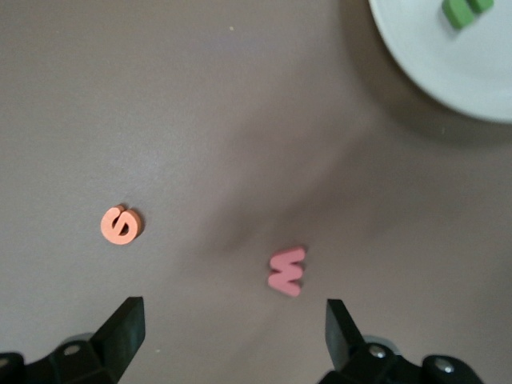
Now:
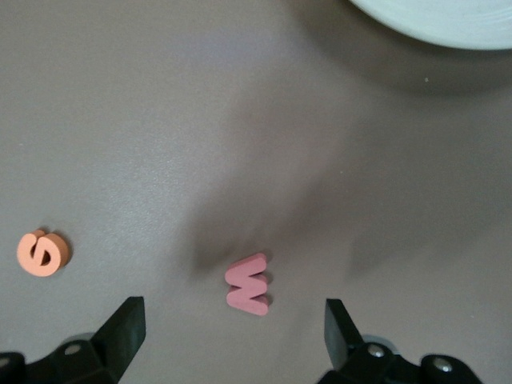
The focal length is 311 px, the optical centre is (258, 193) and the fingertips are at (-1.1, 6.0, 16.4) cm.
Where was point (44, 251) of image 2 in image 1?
[124, 223]
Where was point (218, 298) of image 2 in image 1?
[259, 280]
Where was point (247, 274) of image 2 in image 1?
[288, 261]
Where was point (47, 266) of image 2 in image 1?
[124, 236]
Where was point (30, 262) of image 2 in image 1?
[110, 231]
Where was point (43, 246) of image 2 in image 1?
[124, 219]
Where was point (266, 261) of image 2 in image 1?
[304, 252]
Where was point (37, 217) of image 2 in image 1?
[119, 194]
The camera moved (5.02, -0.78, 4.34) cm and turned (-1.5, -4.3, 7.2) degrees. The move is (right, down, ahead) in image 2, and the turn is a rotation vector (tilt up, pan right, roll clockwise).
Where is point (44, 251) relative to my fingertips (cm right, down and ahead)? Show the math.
In image 1: (124, 223)
Lens distortion: small
Without the rotation = (124, 223) rotated by (1.5, 4.3, -7.2) degrees = (155, 229)
Shift in x = 155 - 44 = 111 px
Pixels from centre = 155 - 258 = -103 px
Depth = (focal length · move right - pixels from centre · move ahead) / shift = (311 · 5.02 - (-103) · 4.34) / 111 = (1561.22 - (-447.02)) / 111 = 2008.24 / 111 = 18.1 cm
Right of the camera = (x - centre x) · depth / focal length = (44 - 258) · 18.1 / 311 = -12.5 cm
Down from the camera = (y - centre y) · depth / focal length = (251 - 193) · 18.1 / 311 = 3.4 cm
Offset = (right, down, depth) - fingertips = (-12.5, 3.4, 18.1) - (-1.1, 6.0, 16.4) = (-11.4, -2.6, 1.7) cm
Between the fingers? no
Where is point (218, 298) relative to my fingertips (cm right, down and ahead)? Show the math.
In image 1: (259, 280)
Lens distortion: small
Without the rotation = (259, 280) rotated by (1.5, 4.3, -7.2) degrees = (293, 269)
Shift in x = 293 - 218 = 75 px
Pixels from centre = 293 - 258 = 35 px
Depth = (focal length · move right - pixels from centre · move ahead) / shift = (311 · 5.02 - 35 · 4.34) / 75 = (1561.22 - 151.9) / 75 = 1409.32 / 75 = 18.8 cm
Right of the camera = (x - centre x) · depth / focal length = (218 - 258) · 18.8 / 311 = -2.4 cm
Down from the camera = (y - centre y) · depth / focal length = (298 - 193) · 18.8 / 311 = 6.3 cm
Offset = (right, down, depth) - fingertips = (-2.4, 6.3, 18.8) - (-1.1, 6.0, 16.4) = (-1.3, 0.3, 2.4) cm
Between the fingers? no
